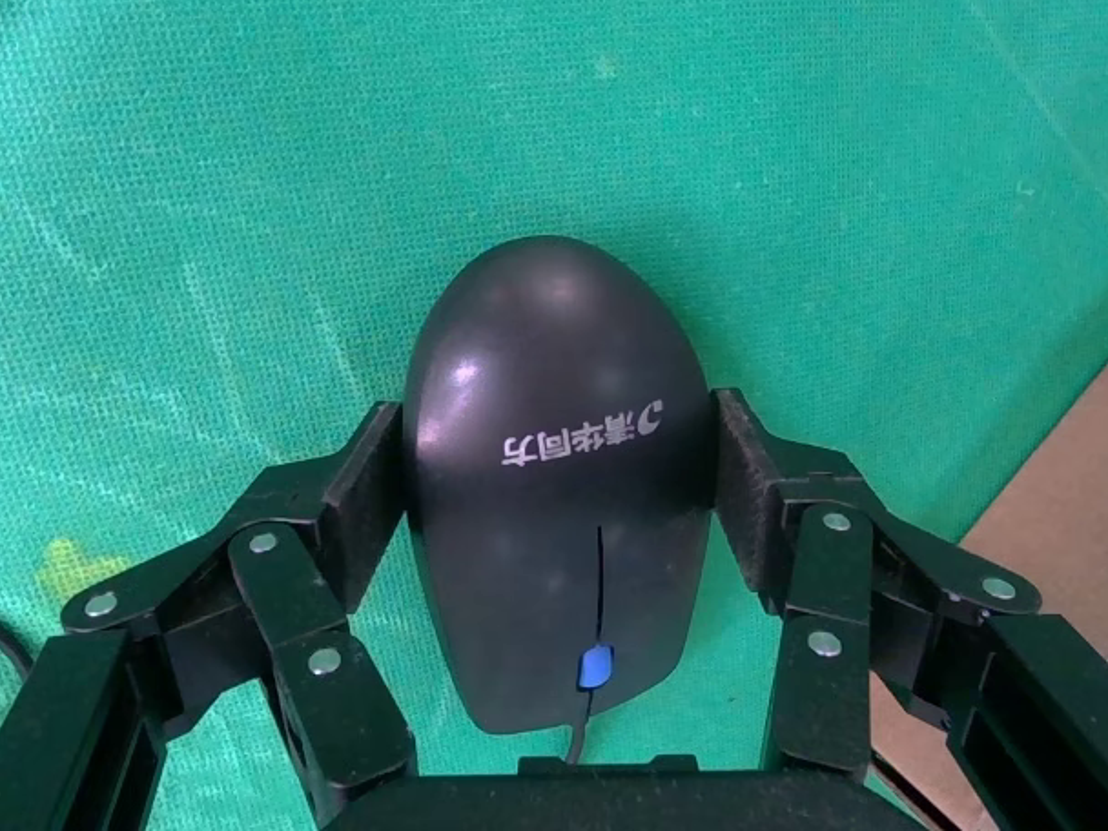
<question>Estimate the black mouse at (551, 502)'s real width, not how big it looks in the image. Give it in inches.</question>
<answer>About 2.2 in, judging by the image.</answer>
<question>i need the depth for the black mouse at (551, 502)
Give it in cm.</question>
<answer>Depth: 13.4 cm.</answer>
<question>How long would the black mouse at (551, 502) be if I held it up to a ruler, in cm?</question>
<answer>Looks like 9.4 cm.</answer>
